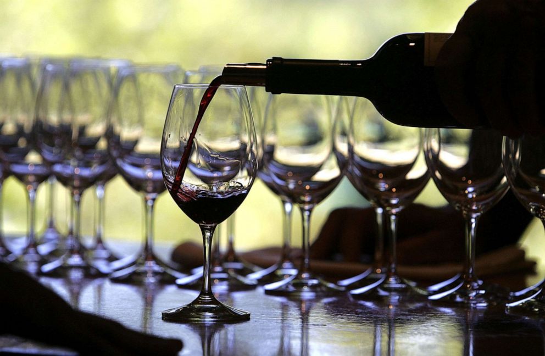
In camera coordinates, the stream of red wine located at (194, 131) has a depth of 1.2 m.
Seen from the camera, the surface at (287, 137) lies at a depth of 1.4 m.
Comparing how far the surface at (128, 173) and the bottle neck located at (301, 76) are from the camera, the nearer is the bottle neck located at (301, 76).
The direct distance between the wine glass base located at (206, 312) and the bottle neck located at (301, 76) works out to 0.2 m.
